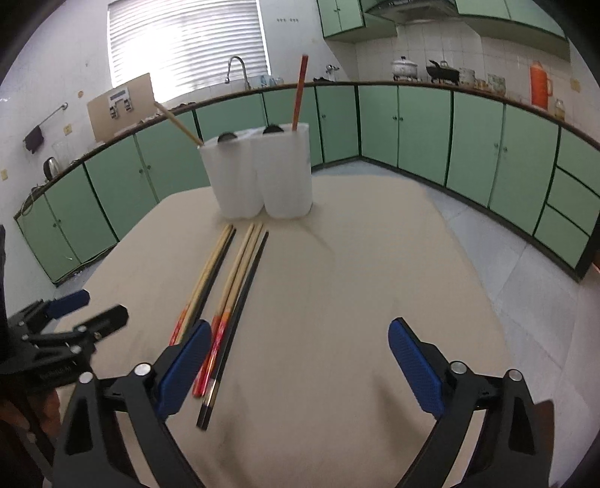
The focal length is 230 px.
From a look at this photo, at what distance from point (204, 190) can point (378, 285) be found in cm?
42.6

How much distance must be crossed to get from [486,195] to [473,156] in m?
0.253

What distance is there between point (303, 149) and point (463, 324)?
25.5 cm

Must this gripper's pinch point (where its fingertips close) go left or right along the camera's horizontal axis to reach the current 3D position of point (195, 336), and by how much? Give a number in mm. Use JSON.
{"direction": "left", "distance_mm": 47}

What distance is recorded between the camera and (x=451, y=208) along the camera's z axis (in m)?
1.229

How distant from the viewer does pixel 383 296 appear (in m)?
0.194

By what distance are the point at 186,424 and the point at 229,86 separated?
2246 mm

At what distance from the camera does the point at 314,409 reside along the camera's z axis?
0.420 feet

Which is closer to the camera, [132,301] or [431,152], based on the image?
[132,301]

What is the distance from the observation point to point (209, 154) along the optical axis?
26.5 cm

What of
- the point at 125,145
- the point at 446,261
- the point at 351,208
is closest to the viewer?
the point at 446,261

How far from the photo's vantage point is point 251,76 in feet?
5.364

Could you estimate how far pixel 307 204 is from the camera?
0.314 m

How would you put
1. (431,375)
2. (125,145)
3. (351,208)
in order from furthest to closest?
(125,145) → (351,208) → (431,375)

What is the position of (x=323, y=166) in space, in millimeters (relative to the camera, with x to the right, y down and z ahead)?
(203, -782, 1915)

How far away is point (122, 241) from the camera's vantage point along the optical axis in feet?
1.180

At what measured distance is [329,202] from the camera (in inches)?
13.51

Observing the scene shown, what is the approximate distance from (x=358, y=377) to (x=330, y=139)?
199.5 cm

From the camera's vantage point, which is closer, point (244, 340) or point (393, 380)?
point (393, 380)

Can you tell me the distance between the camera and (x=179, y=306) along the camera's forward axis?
21.4 cm

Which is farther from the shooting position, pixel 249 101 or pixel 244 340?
pixel 249 101

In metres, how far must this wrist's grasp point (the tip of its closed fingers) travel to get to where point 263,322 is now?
0.072

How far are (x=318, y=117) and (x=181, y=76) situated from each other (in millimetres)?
1284

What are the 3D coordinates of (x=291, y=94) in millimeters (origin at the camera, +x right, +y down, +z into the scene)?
(-65, -1200, 1409)

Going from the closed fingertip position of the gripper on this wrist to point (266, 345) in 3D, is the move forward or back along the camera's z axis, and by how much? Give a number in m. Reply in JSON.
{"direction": "forward", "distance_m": 0.043}

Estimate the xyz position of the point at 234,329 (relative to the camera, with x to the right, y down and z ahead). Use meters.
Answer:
(-0.056, 0.063, 0.186)

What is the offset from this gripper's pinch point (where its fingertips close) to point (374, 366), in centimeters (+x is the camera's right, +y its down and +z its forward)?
(5.2, 4.3, 1.6)
